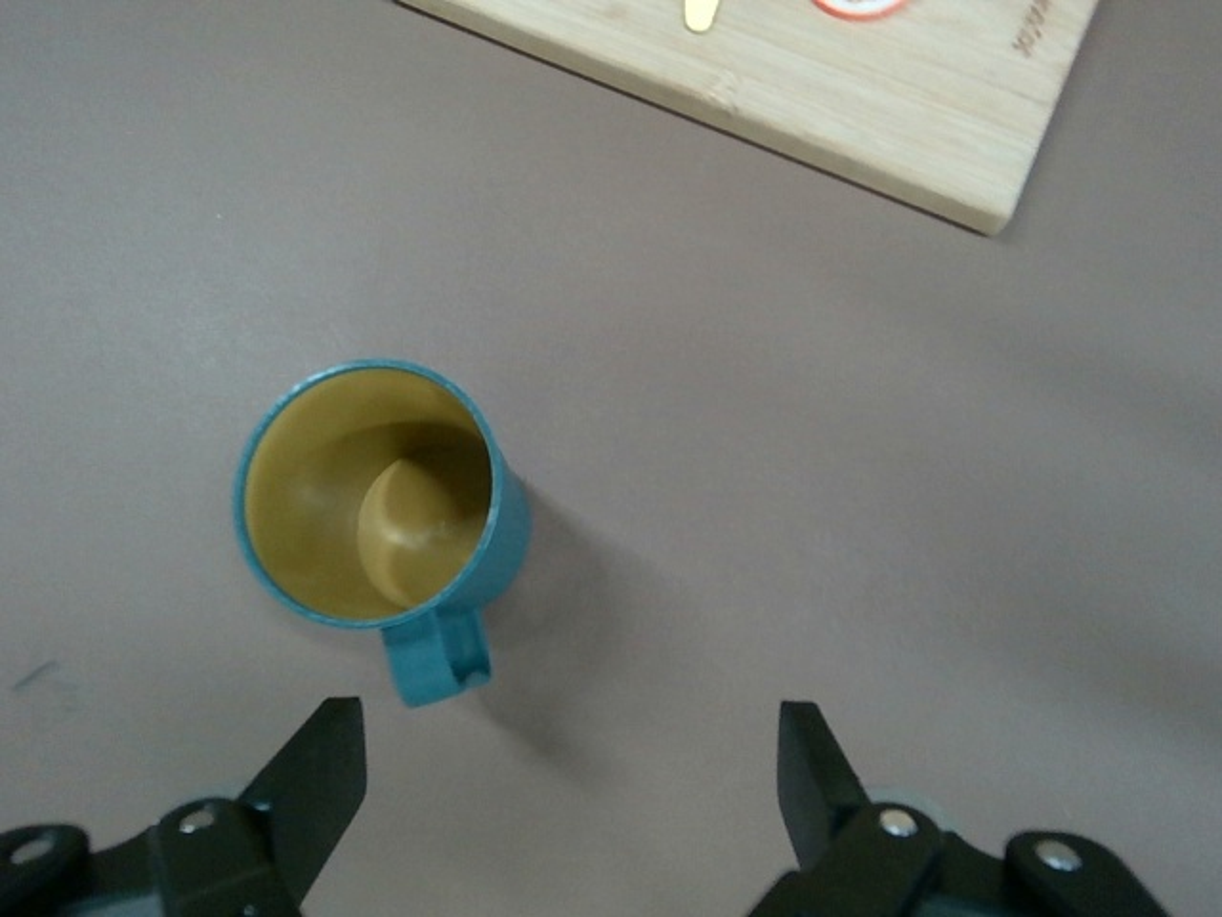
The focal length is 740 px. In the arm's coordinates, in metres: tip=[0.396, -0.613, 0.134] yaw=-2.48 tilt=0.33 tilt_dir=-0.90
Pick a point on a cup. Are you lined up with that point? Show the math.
Cup: pixel (373, 497)
Where the gripper would land: (595, 701)
Gap right in the picture ≈ -0.095 m
Gap up in the picture ≈ 0.085 m
Picture right, in the arm's axes = (cos(yaw), sin(yaw)) = (cos(-2.48), sin(-2.48)) = (-0.789, -0.614)
Picture up, in the arm's axes = (-sin(yaw), cos(yaw)) = (0.614, -0.789)
Move = gap right × picture right + gap up × picture up = -0.095 × (-0.789, -0.614) + 0.085 × (0.614, -0.789) = (0.127, -0.009) m
New position = tip + move = (0.396, -0.613) + (0.127, -0.009) = (0.523, -0.622) m
Length of the move = √(0.127² + (-0.009)²) = 0.127 m
Lined up (within 0.02 m)? 0.127 ≥ 0.02, so no
